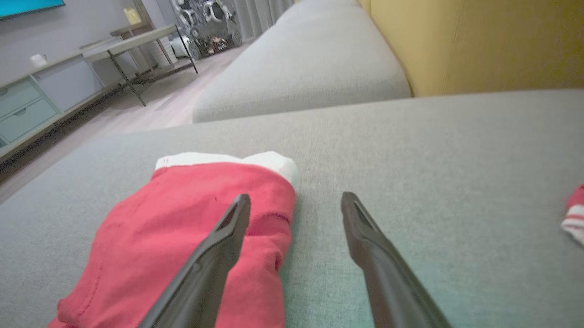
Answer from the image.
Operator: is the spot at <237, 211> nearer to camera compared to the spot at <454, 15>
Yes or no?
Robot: yes
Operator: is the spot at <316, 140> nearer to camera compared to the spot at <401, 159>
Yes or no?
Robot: no
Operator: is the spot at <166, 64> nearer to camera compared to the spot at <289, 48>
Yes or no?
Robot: no
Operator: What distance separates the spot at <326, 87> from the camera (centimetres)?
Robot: 49.5 cm
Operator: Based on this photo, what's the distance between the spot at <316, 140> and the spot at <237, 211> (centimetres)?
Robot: 18.7 cm
